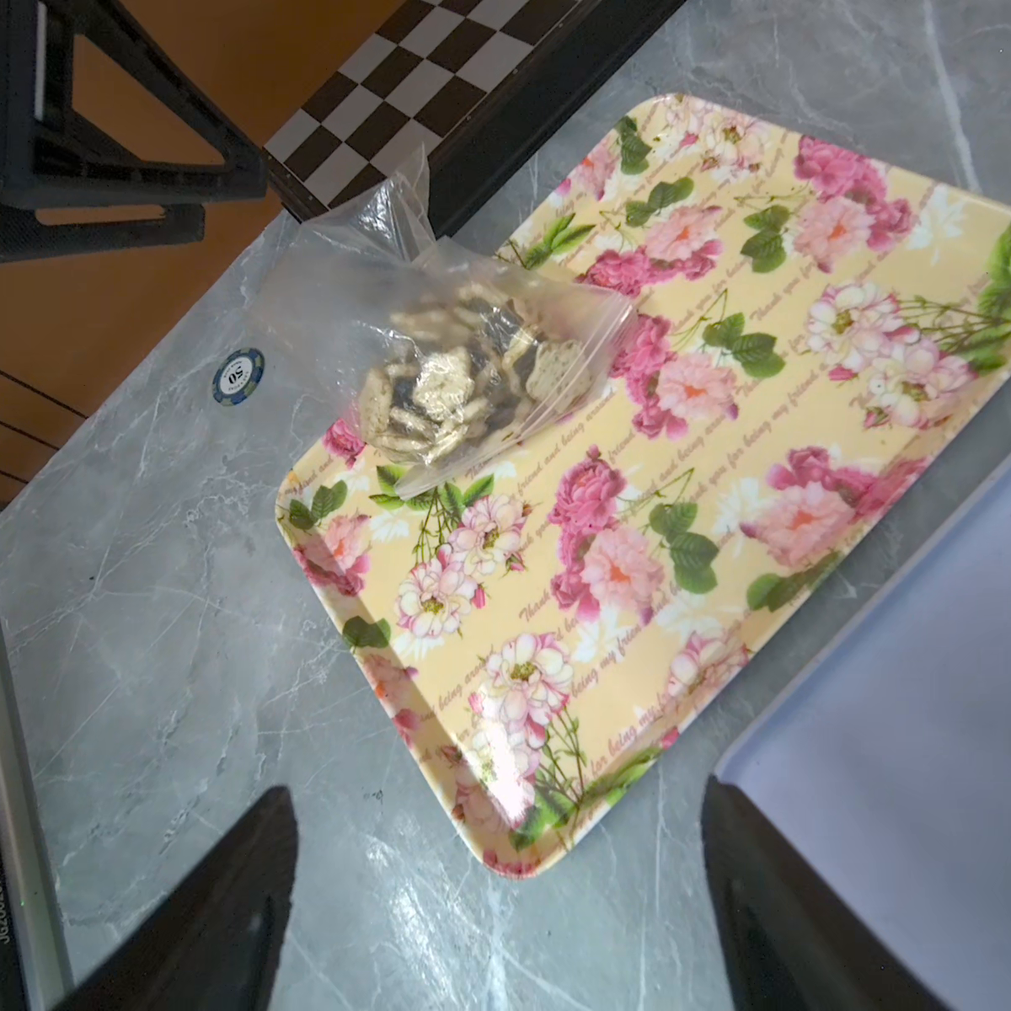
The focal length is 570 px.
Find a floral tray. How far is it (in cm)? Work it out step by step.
Pixel: (548, 605)
Edges: (385, 709), (895, 169)
Apparent size = √((895 - 385)² + (709 - 169)²) = 743 px
True size ≈ 29.6 cm
Distance = focal length · true size / apparent size = 570 · 29.6 / 743 = 22.7 cm
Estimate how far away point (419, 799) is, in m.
0.23
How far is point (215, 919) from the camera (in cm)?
6.9
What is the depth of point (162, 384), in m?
0.40
